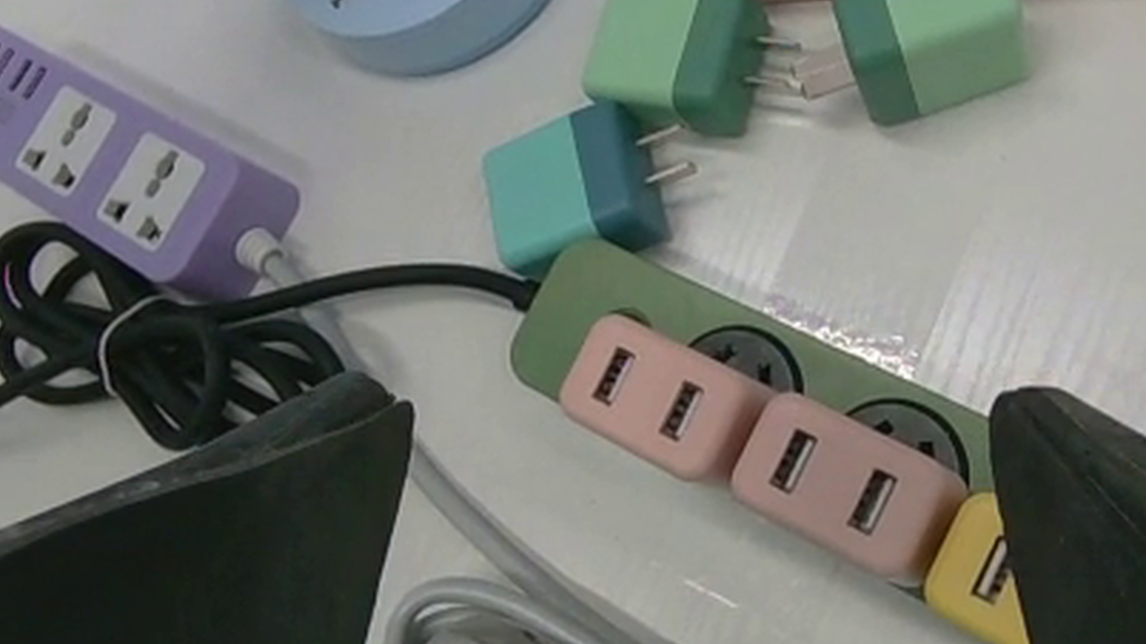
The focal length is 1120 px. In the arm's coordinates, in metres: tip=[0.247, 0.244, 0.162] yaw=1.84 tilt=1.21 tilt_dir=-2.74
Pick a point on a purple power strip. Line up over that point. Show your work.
Purple power strip: pixel (146, 189)
Where the gripper would land: (833, 481)
Error right in the picture ≈ -0.240 m
Error up in the picture ≈ 0.111 m
Picture right, in the arm's axes = (cos(yaw), sin(yaw)) = (cos(1.84), sin(1.84)) = (-0.266, 0.964)
Picture up, in the arm's axes = (-sin(yaw), cos(yaw)) = (-0.964, -0.266)
Move = error right × picture right + error up × picture up = -0.240 × (-0.266, 0.964) + 0.111 × (-0.964, -0.266) = (-0.043, -0.261) m
New position = tip + move = (0.247, 0.244) + (-0.043, -0.261) = (0.204, -0.017) m
Distance to move = √((-0.043)² + (-0.261)²) = 0.265 m
Lined up before moving (within 0.02 m)? 0.265 ≥ 0.02, so no
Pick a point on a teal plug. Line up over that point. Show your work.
Teal plug: pixel (580, 178)
Where the gripper would land: (833, 481)
Error right in the picture ≈ -0.083 m
Error up in the picture ≈ 0.095 m
Picture right, in the arm's axes = (cos(yaw), sin(yaw)) = (cos(1.84), sin(1.84)) = (-0.266, 0.964)
Picture up, in the arm's axes = (-sin(yaw), cos(yaw)) = (-0.964, -0.266)
Move = error right × picture right + error up × picture up = -0.083 × (-0.266, 0.964) + 0.095 × (-0.964, -0.266) = (-0.070, -0.105) m
New position = tip + move = (0.247, 0.244) + (-0.070, -0.105) = (0.177, 0.139) m
Distance to move = √((-0.070)² + (-0.105)²) = 0.126 m
Lined up before moving (within 0.02 m)? 0.126 ≥ 0.02, so no
